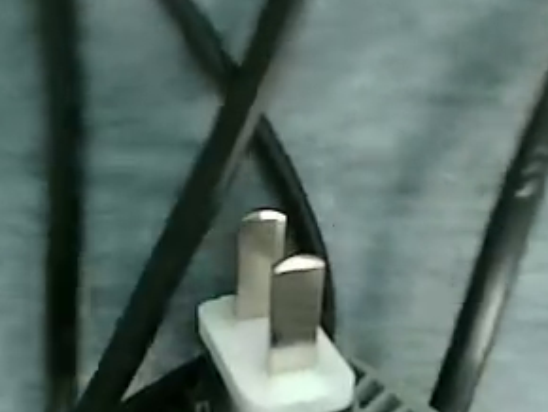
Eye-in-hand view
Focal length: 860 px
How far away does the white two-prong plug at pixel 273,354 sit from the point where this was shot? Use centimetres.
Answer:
about 10.6 cm
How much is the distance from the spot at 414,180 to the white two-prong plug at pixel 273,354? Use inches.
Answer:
about 1.2 in
